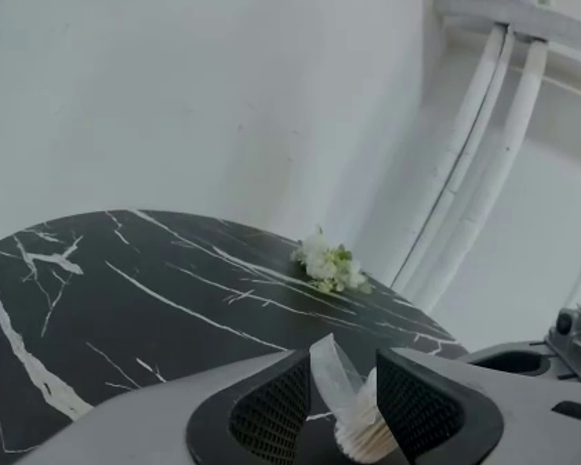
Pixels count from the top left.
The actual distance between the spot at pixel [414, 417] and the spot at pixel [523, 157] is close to 108 centimetres.
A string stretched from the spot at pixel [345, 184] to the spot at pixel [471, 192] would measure 47 centimetres.
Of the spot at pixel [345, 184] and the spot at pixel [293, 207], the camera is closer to the spot at pixel [293, 207].
